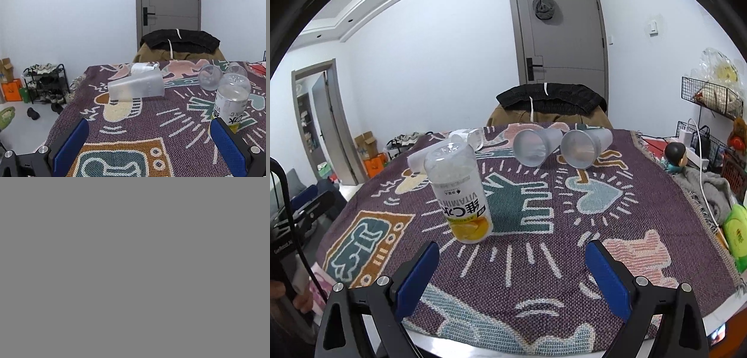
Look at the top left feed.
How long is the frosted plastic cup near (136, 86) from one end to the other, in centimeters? 15.2 centimeters
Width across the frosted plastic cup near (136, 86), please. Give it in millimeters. 67 millimeters
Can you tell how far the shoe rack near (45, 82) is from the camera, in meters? 1.565 meters
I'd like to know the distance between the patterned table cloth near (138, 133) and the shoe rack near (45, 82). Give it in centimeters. 184.1 centimeters
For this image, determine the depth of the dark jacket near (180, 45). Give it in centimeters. 85.6 centimeters
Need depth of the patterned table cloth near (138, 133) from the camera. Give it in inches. 11.2 inches
